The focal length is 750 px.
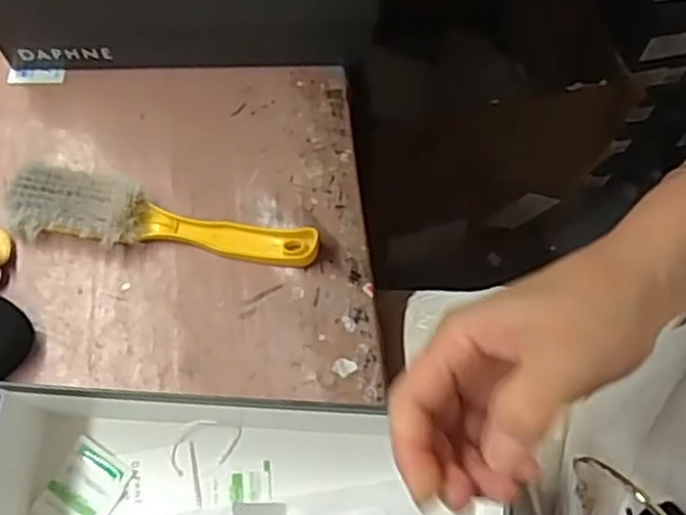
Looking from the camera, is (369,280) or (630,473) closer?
(630,473)

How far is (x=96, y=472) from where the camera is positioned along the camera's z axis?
0.480 m

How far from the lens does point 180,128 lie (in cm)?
58.6

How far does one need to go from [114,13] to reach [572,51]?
83.9cm

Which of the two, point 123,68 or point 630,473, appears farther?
point 123,68

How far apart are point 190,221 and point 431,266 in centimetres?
76.5

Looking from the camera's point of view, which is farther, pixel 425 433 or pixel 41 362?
pixel 41 362

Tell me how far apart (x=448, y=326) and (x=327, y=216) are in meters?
0.254

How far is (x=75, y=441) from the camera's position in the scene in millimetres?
489

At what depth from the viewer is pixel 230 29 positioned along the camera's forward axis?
56.5cm

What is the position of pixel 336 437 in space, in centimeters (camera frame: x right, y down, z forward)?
(-0.5, 12.0, 49.7)

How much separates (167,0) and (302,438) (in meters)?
0.320

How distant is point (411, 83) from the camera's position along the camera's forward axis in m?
1.259

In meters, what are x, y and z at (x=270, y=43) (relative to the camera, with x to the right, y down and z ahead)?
(-0.056, -0.167, 0.586)

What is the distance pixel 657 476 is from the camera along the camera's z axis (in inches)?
15.40

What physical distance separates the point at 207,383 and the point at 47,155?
22.7cm

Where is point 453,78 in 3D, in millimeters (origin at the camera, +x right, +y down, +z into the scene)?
(180, -294, 1239)

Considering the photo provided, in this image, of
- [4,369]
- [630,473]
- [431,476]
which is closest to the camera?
[431,476]

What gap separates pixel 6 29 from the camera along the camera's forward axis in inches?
21.99

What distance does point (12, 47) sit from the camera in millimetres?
580

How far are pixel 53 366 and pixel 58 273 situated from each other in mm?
69

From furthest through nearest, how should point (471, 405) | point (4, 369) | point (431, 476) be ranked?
point (4, 369), point (471, 405), point (431, 476)

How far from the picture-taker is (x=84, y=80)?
603mm
